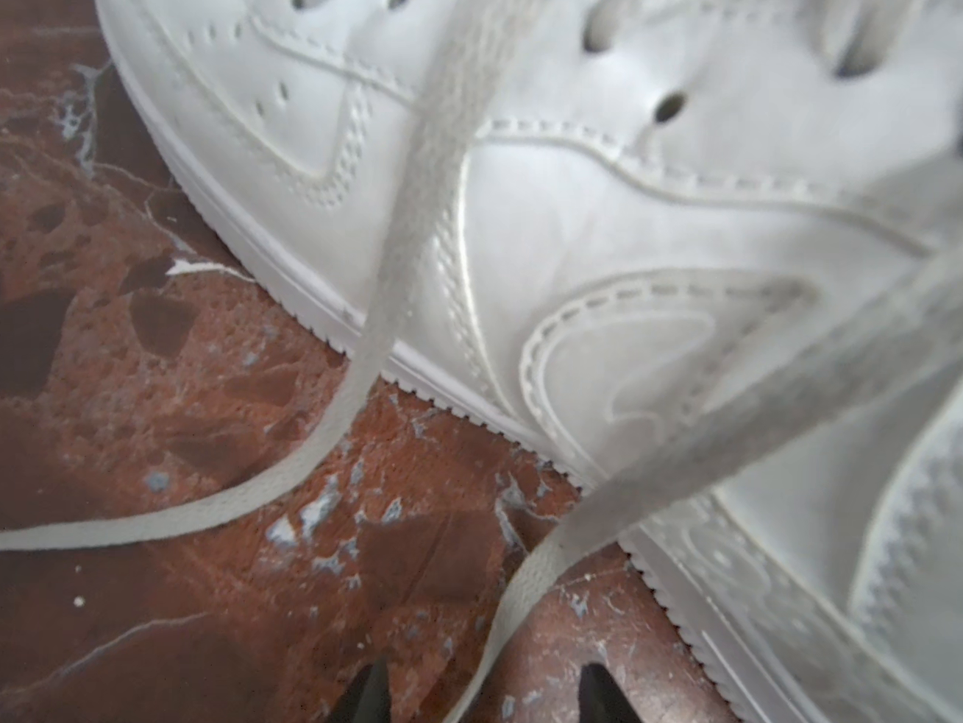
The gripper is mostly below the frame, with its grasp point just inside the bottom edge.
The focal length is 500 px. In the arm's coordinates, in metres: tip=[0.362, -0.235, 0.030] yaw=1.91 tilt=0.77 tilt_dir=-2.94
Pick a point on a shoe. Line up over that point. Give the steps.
Shoe: at (777, 235)
Spot straight below the gripper: (467, 676)
Gap right in the picture ≈ 0.019 m
Gap up in the picture ≈ 0.048 m
Picture right, in the arm's axes = (cos(yaw), sin(yaw)) = (cos(1.91), sin(1.91)) = (-0.333, 0.943)
Picture up, in the arm's axes = (-sin(yaw), cos(yaw)) = (-0.943, -0.333)
Move = gap right × picture right + gap up × picture up = 0.019 × (-0.333, 0.943) + 0.048 × (-0.943, -0.333) = (-0.052, 0.002) m
New position = tip + move = (0.362, -0.235) + (-0.052, 0.002) = (0.310, -0.233) m
Length of the move = √((-0.052)² + 0.002²) = 0.052 m
Already lined up (within 0.02 m)? 0.052 ≥ 0.02, so no
